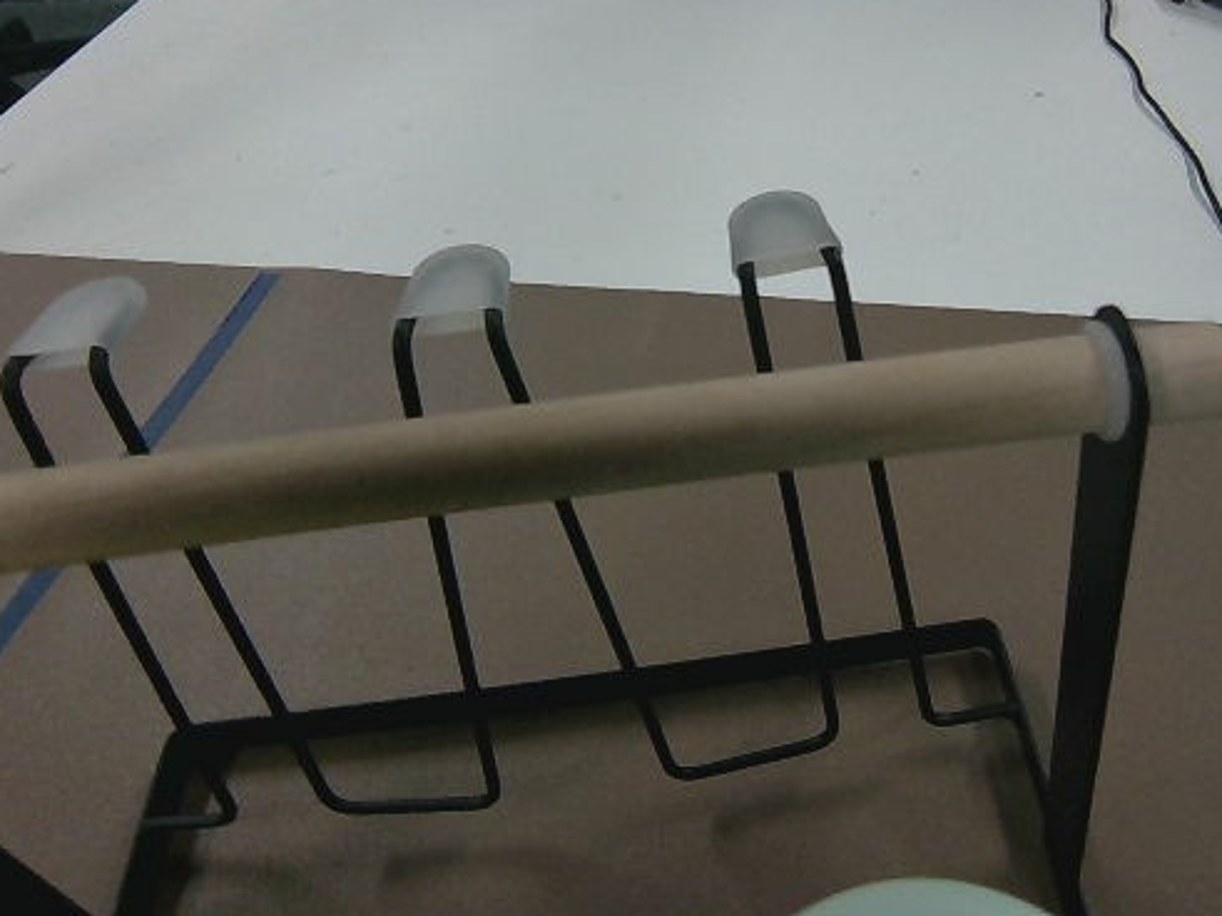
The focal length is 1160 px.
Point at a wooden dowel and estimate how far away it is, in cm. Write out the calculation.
Position in the image: (615, 446)
Edge pixels: (541, 404), (554, 500)
Size in the image = √((554 − 541)² + (500 − 404)²) = 97 px
Real size ≈ 1.3 cm
Depth = focal length × real size ÷ size in the image = 1160 × 1.3 ÷ 97 = 15.5 cm
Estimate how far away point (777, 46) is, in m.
0.79
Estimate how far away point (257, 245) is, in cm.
67.6
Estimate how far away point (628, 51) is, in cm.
80.8
